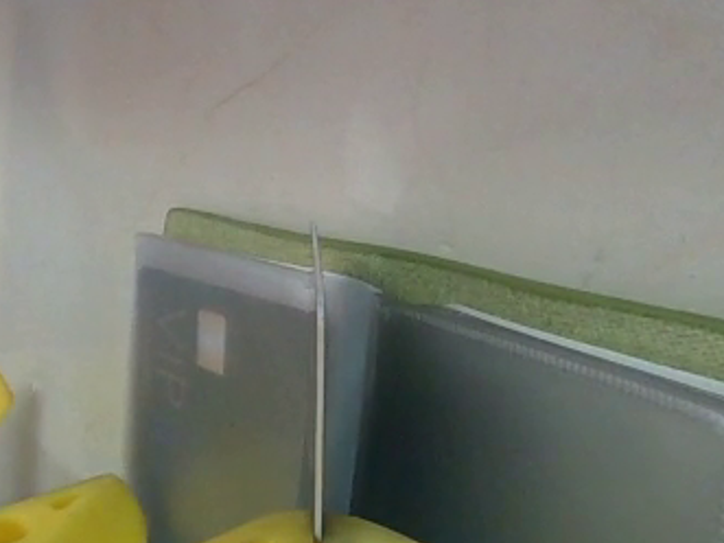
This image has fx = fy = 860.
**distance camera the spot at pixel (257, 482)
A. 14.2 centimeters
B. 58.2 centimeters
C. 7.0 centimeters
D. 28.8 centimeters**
A

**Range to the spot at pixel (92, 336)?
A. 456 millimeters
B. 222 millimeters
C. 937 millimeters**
B

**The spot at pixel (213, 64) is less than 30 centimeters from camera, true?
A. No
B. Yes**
B

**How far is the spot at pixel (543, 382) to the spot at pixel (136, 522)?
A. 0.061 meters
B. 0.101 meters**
B

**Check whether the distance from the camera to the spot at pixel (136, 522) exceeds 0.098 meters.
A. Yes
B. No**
A

